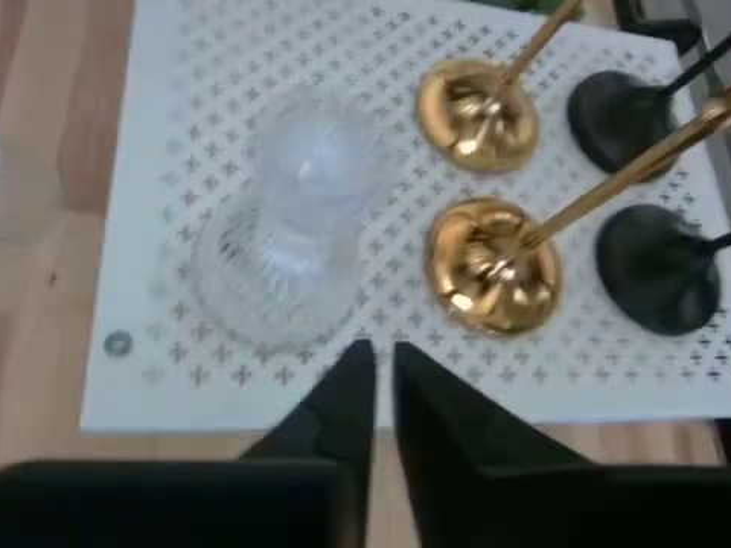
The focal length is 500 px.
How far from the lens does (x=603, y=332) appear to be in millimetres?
234

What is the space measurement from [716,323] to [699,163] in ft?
0.31

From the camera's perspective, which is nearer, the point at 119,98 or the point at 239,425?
the point at 239,425

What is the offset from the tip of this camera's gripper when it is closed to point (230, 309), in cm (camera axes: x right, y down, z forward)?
(-5.6, -0.6, 7.8)

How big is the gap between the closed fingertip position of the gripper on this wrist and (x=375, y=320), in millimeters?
94

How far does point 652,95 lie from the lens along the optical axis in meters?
0.26

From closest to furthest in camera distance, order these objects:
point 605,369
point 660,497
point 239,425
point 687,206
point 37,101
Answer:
point 660,497, point 239,425, point 605,369, point 687,206, point 37,101

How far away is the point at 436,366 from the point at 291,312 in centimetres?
11.2

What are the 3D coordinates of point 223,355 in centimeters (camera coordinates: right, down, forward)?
(-5.3, 3.0, 18.1)

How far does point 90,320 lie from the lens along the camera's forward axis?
309mm

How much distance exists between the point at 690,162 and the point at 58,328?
390 millimetres

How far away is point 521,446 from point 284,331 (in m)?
0.14

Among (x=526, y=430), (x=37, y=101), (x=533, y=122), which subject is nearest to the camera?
(x=526, y=430)

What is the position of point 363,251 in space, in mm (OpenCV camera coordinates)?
(-1, -9, 213)

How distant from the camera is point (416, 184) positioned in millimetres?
232

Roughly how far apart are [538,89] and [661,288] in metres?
0.12

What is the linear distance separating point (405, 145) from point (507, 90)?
0.06 m

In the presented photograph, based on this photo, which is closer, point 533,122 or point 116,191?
point 116,191

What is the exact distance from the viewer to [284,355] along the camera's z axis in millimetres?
188

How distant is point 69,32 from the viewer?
1.213 feet

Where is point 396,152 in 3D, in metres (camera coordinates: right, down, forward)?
(0.014, -0.057, 0.234)

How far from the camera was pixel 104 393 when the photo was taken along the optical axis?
165mm

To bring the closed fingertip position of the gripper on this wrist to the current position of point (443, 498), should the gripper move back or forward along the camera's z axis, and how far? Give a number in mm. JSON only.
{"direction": "back", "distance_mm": 39}

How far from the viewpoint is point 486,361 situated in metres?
0.21

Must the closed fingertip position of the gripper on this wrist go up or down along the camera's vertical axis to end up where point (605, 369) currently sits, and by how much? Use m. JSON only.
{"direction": "down", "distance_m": 0.023}

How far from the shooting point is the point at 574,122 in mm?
269

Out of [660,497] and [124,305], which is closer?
[660,497]
